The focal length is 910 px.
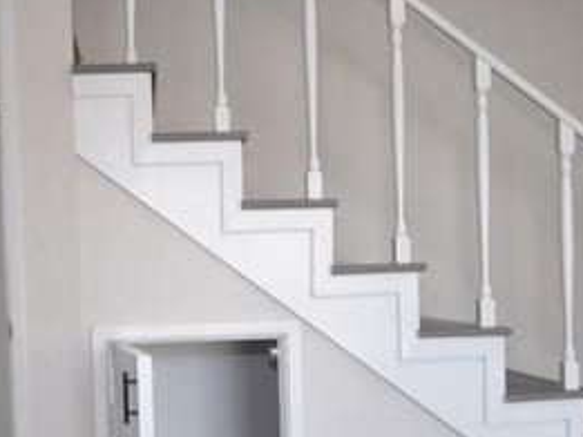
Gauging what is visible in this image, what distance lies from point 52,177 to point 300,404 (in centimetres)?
97

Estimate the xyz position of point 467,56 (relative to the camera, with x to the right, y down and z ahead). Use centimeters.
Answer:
(64, -59, 351)

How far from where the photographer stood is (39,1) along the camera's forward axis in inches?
101

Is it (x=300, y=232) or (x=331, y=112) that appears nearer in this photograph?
(x=300, y=232)

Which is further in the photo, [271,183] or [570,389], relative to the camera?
[271,183]

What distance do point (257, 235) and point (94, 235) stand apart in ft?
1.54

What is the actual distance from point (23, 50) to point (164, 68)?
0.77m

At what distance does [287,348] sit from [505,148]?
1336mm

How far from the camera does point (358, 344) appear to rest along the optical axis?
8.72 feet

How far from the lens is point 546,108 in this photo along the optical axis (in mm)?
2745

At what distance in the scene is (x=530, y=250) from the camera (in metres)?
3.48

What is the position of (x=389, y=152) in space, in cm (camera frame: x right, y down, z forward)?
(35, -23, 340)

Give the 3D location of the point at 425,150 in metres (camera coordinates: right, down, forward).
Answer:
(0.48, -0.24, 3.42)

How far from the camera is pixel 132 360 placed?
213 cm

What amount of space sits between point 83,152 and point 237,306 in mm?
625

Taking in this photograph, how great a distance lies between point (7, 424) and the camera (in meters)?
3.11

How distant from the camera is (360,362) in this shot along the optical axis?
8.75 ft

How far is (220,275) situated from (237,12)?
3.71 ft

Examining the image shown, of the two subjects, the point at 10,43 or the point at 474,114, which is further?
the point at 474,114

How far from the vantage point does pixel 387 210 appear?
11.1ft

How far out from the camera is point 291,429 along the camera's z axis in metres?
2.62
